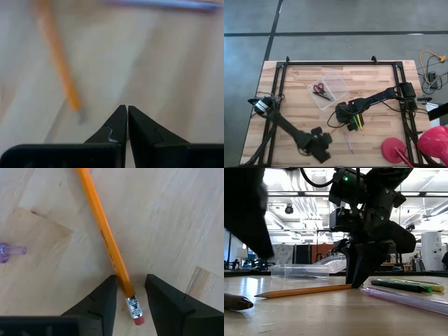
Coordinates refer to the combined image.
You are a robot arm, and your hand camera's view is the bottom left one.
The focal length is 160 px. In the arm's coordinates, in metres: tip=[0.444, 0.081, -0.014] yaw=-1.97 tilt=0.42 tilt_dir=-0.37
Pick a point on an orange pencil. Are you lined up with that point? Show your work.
Orange pencil: pixel (106, 237)
Where the gripper would land: (135, 283)
Offset right in the image ≈ -0.019 m
Offset up in the image ≈ 0.030 m
Image right, in the arm's axes = (cos(yaw), sin(yaw)) = (cos(-1.97), sin(-1.97)) = (-0.389, -0.921)
Image up, in the arm's axes = (-sin(yaw), cos(yaw)) = (0.921, -0.389)
Move = offset right × image right + offset up × image up = -0.019 × (-0.389, -0.921) + 0.030 × (0.921, -0.389) = (0.035, 0.006) m
Goal = tip + move = (0.444, 0.081) + (0.035, 0.006) = (0.479, 0.087) m
Distance to move = √(0.035² + 0.006²) = 0.036 m
Lined up (within 0.02 m)? 0.036 ≥ 0.02, so no
